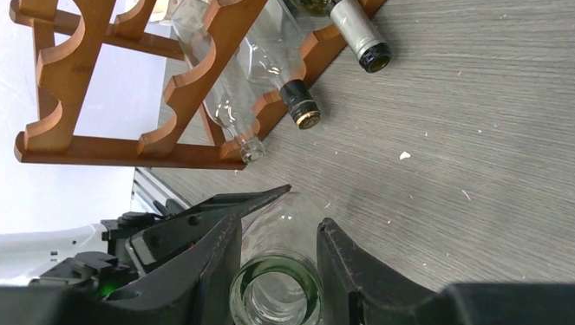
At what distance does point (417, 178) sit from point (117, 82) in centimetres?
68.2

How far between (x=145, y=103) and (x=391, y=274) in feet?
2.755

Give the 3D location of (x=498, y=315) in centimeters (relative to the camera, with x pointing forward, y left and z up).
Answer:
(3.2, -1.8, -1.3)

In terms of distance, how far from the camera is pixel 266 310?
0.392ft

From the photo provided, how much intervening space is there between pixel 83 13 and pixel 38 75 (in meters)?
0.074

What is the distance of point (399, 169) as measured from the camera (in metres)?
0.343

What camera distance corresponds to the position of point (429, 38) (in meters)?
0.326

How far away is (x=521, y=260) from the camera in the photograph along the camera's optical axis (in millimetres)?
263

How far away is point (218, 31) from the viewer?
12.69 inches

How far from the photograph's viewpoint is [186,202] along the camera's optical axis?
26.43 inches

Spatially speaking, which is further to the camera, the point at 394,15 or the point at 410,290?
the point at 394,15

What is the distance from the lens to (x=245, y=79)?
0.445m

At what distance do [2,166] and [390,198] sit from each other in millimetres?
729

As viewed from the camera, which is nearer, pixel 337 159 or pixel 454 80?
pixel 454 80

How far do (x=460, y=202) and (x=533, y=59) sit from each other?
115mm

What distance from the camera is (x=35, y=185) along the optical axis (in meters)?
0.746

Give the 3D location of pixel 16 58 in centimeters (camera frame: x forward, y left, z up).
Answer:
(67.1, 48.8, 18.7)

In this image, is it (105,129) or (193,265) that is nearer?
(193,265)

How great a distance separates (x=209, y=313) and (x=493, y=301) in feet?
0.223

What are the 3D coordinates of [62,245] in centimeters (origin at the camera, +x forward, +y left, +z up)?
(44.8, 27.3, -10.1)

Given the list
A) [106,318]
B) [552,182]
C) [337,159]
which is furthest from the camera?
[337,159]

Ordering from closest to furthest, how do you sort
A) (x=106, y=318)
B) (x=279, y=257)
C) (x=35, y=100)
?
(x=106, y=318)
(x=279, y=257)
(x=35, y=100)

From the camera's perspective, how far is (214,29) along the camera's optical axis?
320 millimetres
